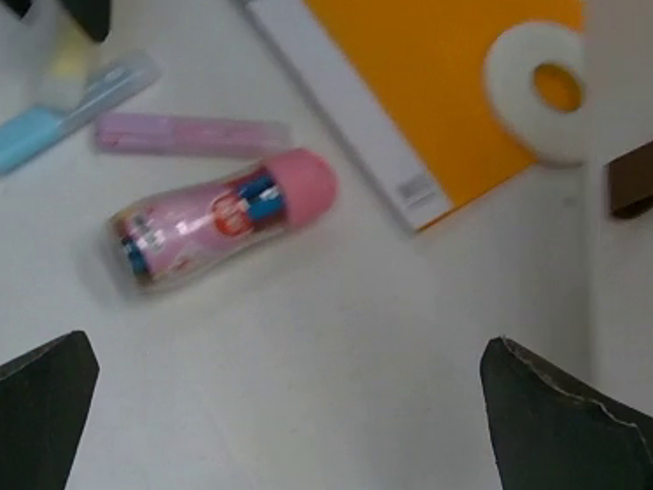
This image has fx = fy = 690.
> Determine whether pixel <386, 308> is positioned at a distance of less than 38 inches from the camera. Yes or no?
yes
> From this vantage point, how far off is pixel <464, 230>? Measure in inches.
Roughly 16.4 inches.
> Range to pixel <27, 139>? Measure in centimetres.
Approximately 37.3 centimetres.
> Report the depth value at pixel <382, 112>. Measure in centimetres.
It's 43.0 centimetres away.
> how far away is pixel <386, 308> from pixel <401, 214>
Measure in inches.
Approximately 2.4 inches.
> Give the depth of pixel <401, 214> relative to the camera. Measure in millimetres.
Around 413 millimetres.
